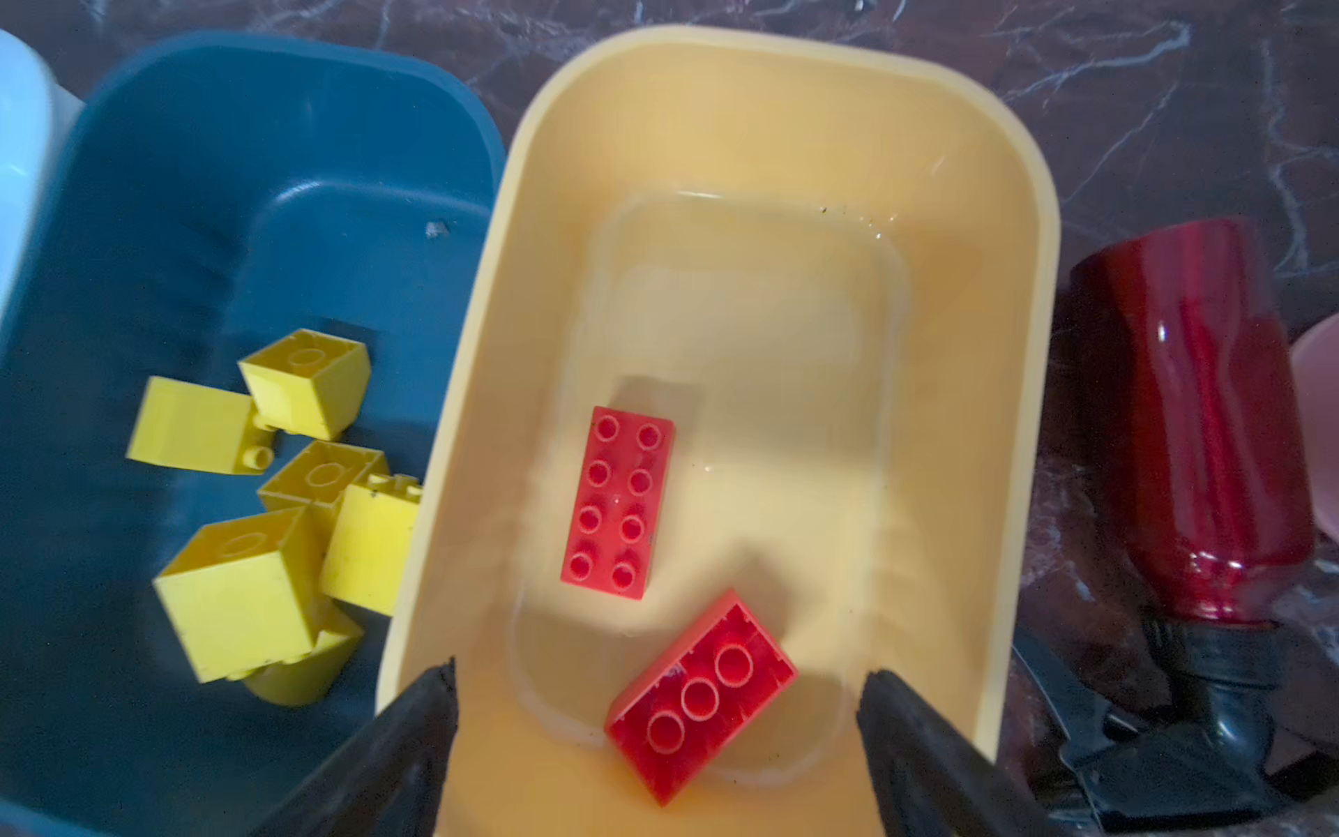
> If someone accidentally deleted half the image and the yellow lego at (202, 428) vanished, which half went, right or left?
Left.
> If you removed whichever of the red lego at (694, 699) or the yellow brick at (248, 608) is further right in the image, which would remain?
The yellow brick.
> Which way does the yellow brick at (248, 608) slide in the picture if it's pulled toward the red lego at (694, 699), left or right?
Right.
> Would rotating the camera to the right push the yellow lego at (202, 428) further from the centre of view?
Yes.
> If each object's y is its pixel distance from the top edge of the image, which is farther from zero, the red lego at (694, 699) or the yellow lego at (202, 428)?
The red lego.
